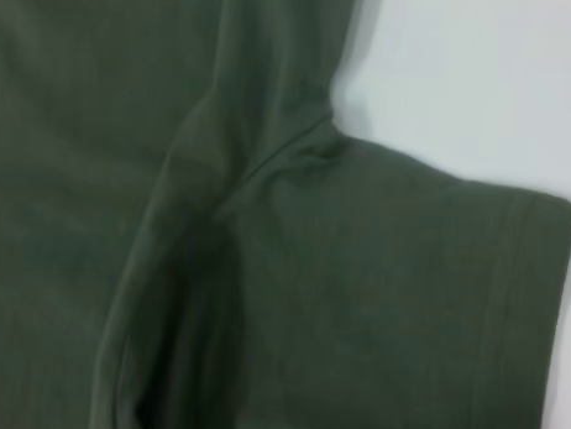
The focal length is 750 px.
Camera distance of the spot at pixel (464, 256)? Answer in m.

0.236m.

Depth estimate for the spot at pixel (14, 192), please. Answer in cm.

30.5cm.

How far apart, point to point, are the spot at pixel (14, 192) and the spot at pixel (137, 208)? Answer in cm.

6.1cm.

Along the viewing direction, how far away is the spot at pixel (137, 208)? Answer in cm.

28.0cm.

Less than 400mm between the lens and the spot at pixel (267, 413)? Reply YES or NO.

YES.

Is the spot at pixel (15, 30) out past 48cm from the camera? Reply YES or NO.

NO.

